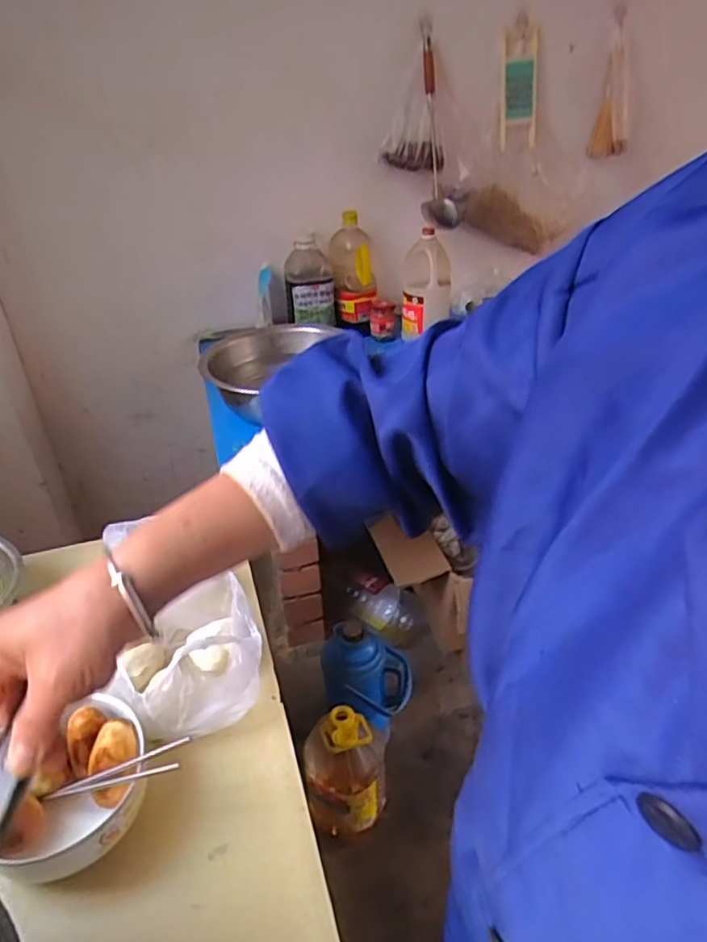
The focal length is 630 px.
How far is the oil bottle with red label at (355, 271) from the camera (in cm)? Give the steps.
Edge pixels: (347, 209), (364, 333)
Actual size ≈ 32.7 cm
Size in pixels = √((364 − 347)² + (333 − 209)²) = 125 px
Depth = focal length × actual size / size in pixels = 630 × 32.7 / 125 = 164.8 cm
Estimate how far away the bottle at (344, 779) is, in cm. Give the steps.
Edge pixels: (342, 705), (345, 837)
Actual size ≈ 26.7 cm
Size in pixels = √((345 − 342)² + (837 − 705)²) = 132 px
Depth = focal length × actual size / size in pixels = 630 × 26.7 / 132 = 127.4 cm
